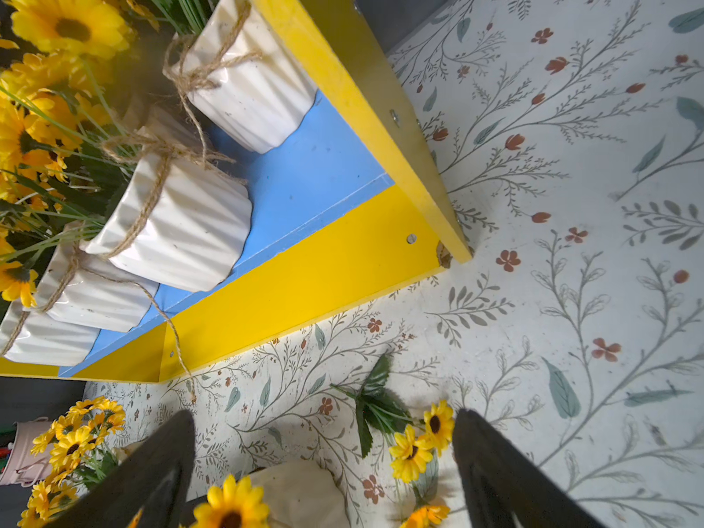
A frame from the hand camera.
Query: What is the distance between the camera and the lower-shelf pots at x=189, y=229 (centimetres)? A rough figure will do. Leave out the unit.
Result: 18
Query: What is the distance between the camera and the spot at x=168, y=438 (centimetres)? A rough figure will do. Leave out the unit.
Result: 7
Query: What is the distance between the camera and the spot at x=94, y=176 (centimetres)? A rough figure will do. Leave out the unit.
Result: 17
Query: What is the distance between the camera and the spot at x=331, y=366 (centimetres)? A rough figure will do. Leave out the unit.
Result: 31
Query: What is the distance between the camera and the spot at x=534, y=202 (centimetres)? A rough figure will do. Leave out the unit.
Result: 26
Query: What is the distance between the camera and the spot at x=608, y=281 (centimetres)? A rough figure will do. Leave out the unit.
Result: 22
